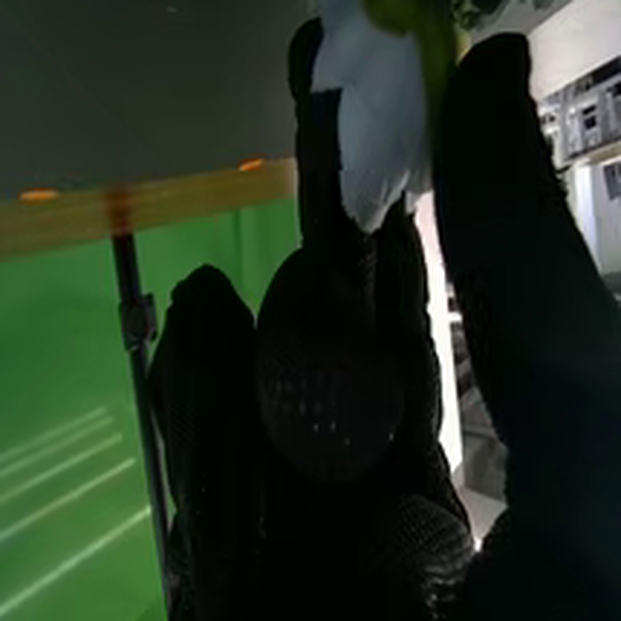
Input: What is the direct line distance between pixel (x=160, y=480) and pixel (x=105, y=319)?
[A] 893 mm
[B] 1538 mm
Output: [A]
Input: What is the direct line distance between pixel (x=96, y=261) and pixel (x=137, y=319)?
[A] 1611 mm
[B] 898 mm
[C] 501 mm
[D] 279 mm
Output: [B]
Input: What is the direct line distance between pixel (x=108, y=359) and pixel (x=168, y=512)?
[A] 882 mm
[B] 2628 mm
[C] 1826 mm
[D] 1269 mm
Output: [A]
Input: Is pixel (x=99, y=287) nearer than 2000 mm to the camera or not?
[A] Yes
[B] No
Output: [A]
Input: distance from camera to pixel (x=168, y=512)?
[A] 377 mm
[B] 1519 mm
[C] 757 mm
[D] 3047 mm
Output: [A]
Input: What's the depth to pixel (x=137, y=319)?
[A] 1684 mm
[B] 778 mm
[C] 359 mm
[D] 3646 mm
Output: [C]
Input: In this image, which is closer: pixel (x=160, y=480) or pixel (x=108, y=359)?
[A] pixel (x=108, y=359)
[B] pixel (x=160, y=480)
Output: [B]
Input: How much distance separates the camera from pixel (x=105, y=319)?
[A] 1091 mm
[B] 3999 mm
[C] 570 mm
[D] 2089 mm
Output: [A]
